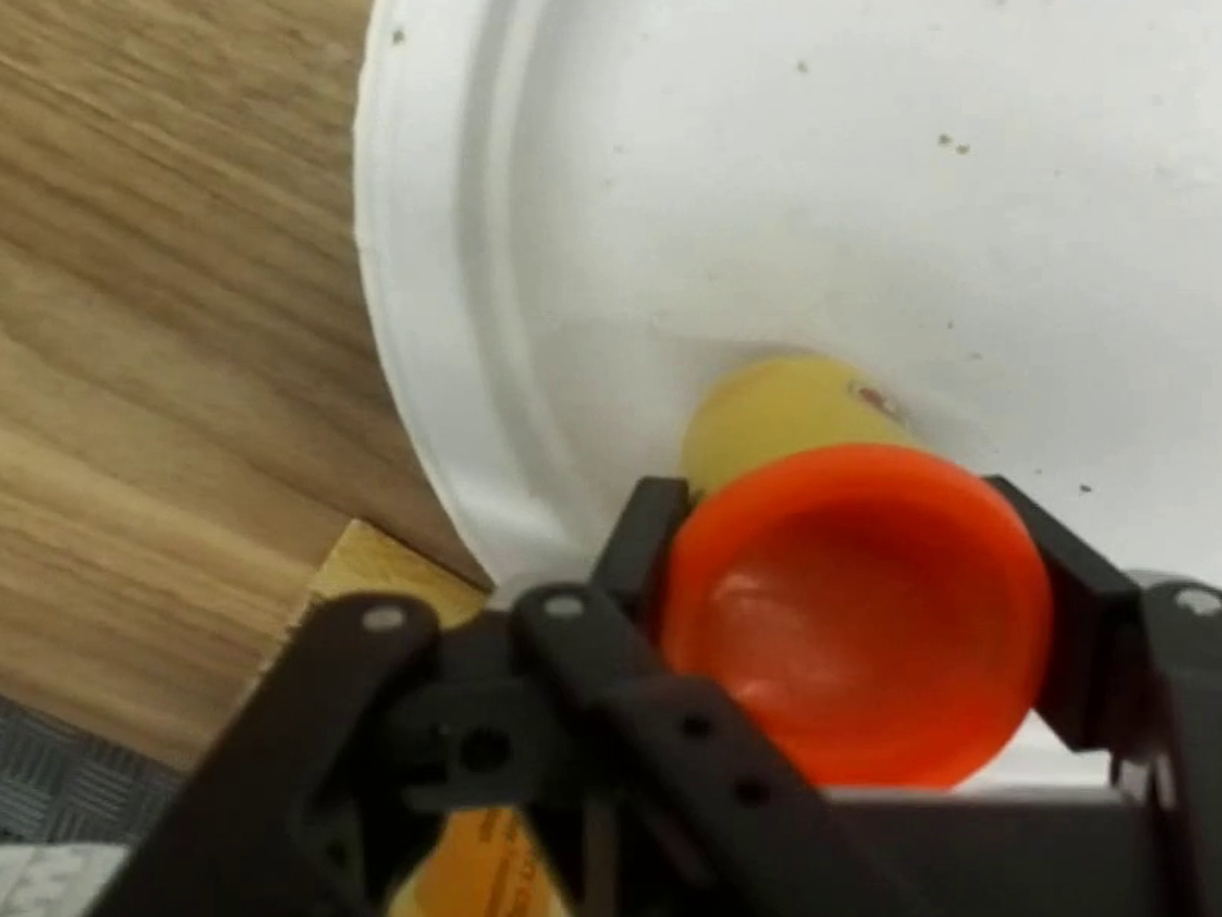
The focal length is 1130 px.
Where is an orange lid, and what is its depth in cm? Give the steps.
Position in the image: (852, 572)
Endpoints: (722, 488), (1016, 727)
Apparent span = √((1016 - 722)² + (727 - 488)²) = 379 px
Actual span ≈ 4.9 cm
Depth = focal length × actual span / apparent span = 1130 × 4.9 / 379 = 14.6 cm
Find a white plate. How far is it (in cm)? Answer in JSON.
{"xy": [1073, 117], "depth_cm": 16.9}
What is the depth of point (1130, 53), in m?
0.165
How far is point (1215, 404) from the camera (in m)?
0.185
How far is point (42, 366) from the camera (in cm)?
20.7
